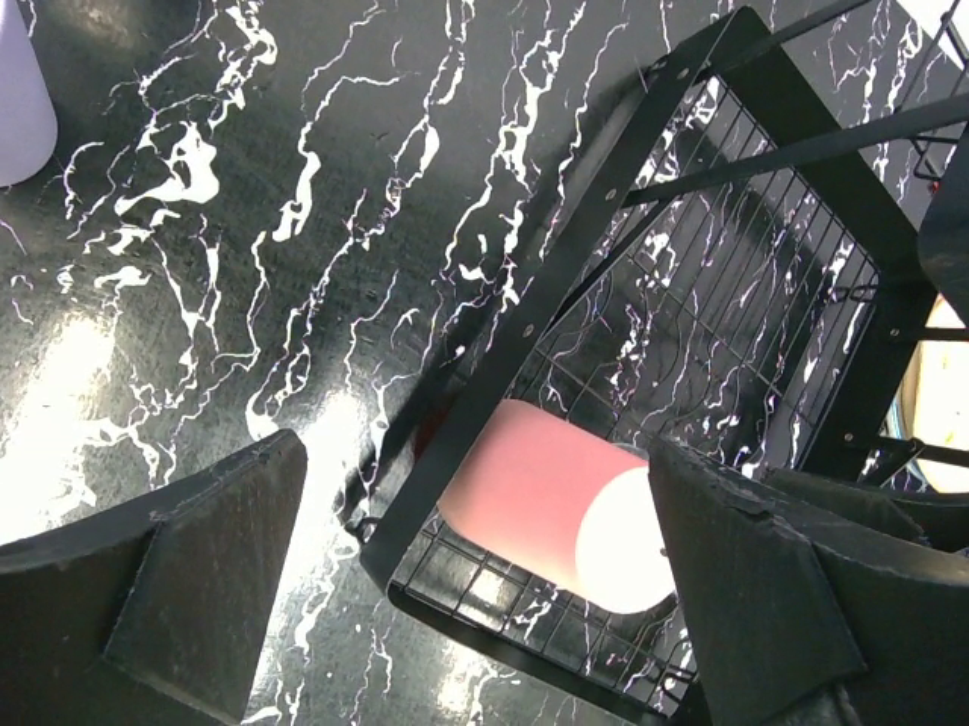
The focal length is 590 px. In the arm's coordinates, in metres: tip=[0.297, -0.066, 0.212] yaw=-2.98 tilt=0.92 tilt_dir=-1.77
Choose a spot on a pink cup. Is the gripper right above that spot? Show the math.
Pink cup: at (542, 492)
Spot straight below the gripper: (329, 391)
Gap right in the image ~ 0.069 m
Gap up in the image ~ -0.037 m
Image right, in the arm's axes = (cos(yaw), sin(yaw)) = (cos(-2.98), sin(-2.98)) = (-0.987, -0.161)
Image up, in the arm's axes = (-sin(yaw), cos(yaw)) = (0.161, -0.987)
Move = gap right * image right + gap up * image up = 0.069 * (-0.987, -0.161) + (-0.037) * (0.161, -0.987) = (-0.074, 0.025) m
Target = tip + move = (0.297, -0.066) + (-0.074, 0.025) = (0.223, -0.041) m
Length of the move = sqrt((-0.074)**2 + 0.025**2) = 0.078 m
Lined up (within 0.02 m)? 0.078 >= 0.02, so no
